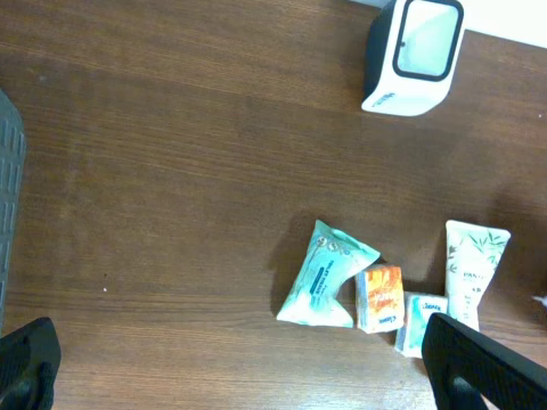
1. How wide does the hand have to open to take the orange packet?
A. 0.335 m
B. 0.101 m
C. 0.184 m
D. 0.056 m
D
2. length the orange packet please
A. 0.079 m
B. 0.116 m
A
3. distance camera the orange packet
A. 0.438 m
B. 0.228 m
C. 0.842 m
A
